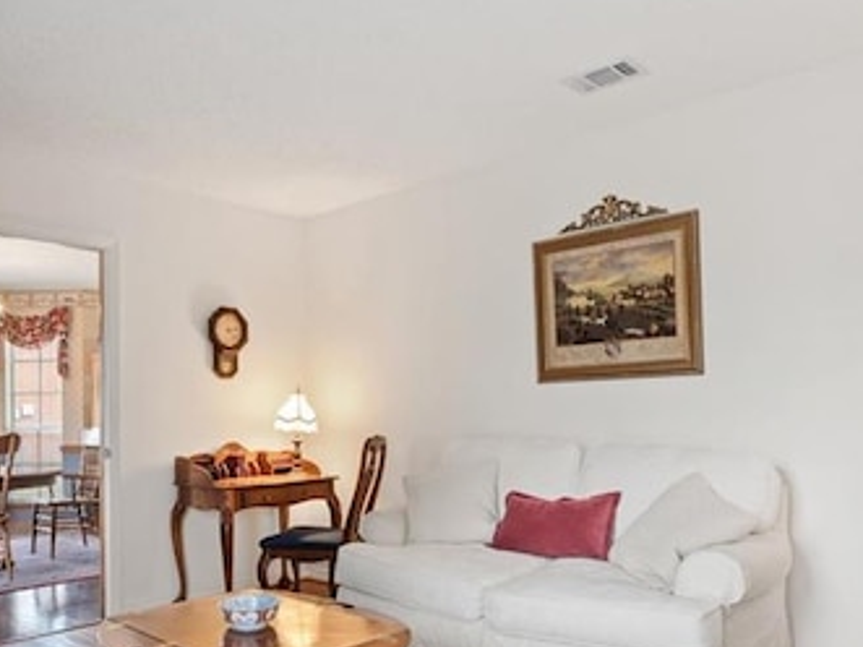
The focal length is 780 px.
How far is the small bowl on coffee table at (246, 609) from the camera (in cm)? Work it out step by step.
Edge pixels: (221, 607), (279, 607)
Physical span ≈ 18.4 cm
Apparent span = 279 − 221 = 58 px
Distance = focal length × physical span / apparent span = 780 × 18.4 / 58 = 247.4 cm
